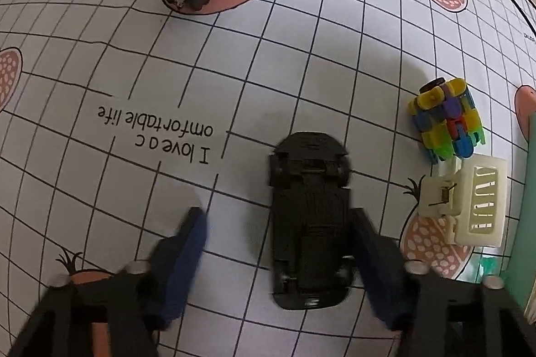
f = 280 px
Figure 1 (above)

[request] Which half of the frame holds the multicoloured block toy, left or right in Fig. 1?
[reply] right
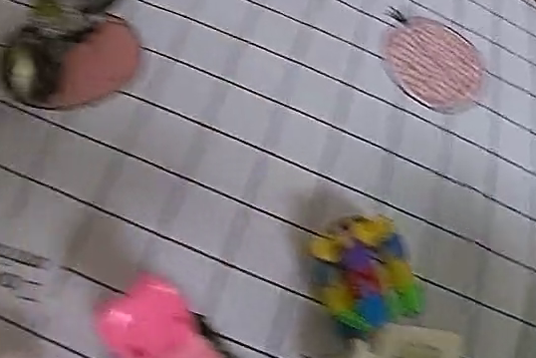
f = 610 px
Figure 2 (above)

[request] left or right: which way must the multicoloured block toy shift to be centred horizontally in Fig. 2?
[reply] left
